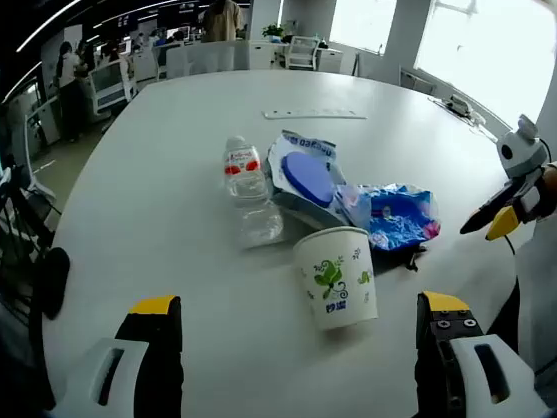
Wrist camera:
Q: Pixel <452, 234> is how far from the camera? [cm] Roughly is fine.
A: 26 cm.
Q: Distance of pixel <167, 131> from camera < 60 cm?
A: Yes.
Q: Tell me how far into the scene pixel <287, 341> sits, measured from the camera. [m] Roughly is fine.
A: 0.17 m.
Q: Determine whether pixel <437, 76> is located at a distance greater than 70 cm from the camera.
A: Yes.
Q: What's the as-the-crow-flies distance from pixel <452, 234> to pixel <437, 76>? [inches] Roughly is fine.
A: 108 in.
